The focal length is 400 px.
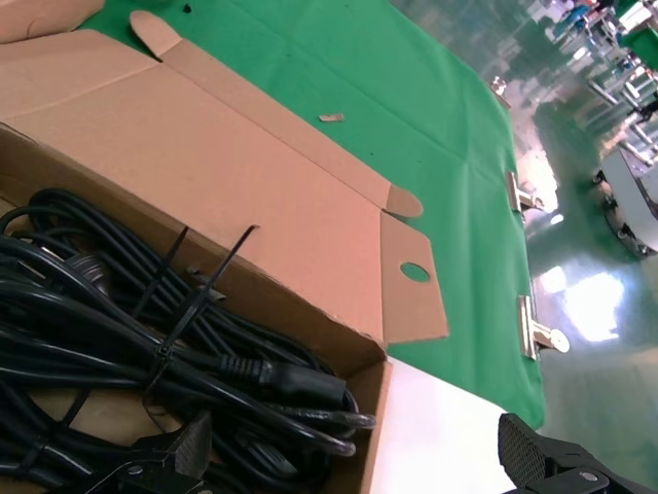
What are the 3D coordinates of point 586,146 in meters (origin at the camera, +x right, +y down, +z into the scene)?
(2.404, -0.968, 3.756)

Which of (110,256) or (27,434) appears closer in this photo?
(27,434)

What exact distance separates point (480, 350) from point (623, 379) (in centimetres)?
242.7

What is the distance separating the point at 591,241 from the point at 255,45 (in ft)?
10.18

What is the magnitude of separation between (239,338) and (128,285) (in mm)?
64

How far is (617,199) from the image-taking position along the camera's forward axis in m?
3.09

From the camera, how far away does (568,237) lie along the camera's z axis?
2.67m

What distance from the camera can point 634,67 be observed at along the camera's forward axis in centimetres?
528.4

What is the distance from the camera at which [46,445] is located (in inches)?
6.62

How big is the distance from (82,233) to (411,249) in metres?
0.25

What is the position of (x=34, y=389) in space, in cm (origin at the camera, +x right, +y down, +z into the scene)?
(-13.9, 6.5, 18.6)

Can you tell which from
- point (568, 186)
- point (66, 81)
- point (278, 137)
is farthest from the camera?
point (568, 186)

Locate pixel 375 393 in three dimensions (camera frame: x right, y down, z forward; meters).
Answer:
(0.026, 0.083, 0.233)

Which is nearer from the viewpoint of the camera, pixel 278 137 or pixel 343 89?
pixel 278 137

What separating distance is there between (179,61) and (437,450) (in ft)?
1.24

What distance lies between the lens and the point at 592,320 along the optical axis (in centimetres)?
232.7

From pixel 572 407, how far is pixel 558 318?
477mm

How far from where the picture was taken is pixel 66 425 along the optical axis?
18.3 cm

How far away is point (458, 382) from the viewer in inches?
13.71

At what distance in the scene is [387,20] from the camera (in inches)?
24.27

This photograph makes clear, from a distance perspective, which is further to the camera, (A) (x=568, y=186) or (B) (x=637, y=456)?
(A) (x=568, y=186)

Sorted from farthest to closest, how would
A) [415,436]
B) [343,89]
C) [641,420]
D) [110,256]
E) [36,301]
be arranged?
[641,420] > [343,89] > [415,436] > [110,256] > [36,301]

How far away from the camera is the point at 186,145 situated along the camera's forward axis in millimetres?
267
